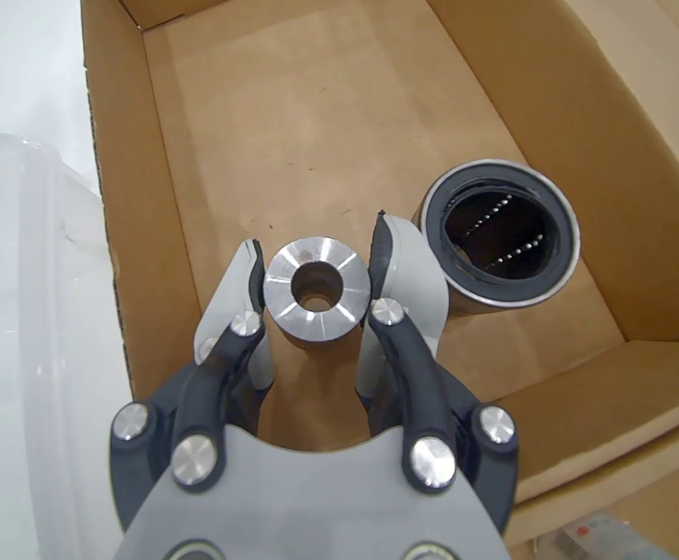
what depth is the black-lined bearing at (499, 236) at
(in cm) 12.7
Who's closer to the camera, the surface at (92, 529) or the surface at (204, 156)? surface at (92, 529)
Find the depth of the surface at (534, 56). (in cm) 14.4
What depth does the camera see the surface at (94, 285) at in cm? 10.0
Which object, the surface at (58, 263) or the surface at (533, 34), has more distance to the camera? surface at (533, 34)
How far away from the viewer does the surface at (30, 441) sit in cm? 7.3
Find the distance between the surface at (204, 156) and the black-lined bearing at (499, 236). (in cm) 17.1
